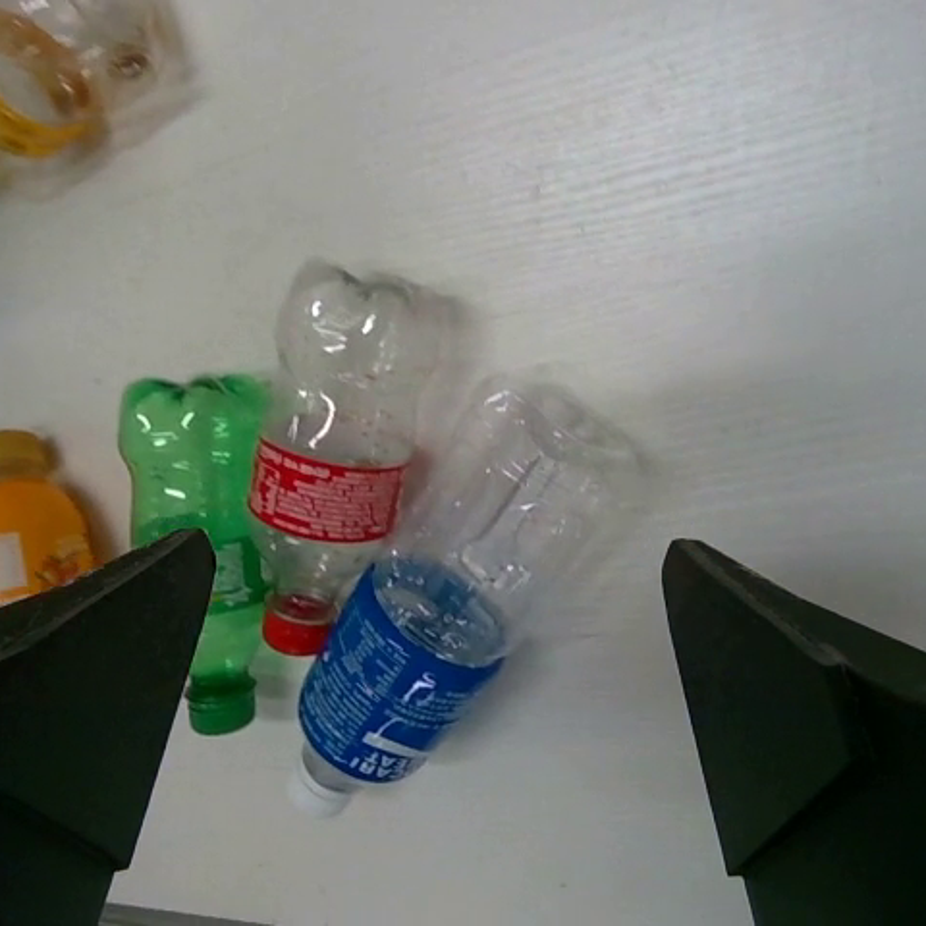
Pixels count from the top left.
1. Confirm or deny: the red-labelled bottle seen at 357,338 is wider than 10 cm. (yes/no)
no
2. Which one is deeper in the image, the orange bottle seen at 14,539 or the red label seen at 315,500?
orange bottle
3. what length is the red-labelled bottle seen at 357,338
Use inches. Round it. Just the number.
6
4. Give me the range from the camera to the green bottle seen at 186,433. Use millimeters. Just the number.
319
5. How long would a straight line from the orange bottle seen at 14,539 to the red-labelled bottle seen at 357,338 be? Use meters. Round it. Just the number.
0.20
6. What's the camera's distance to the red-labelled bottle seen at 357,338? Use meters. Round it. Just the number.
0.27
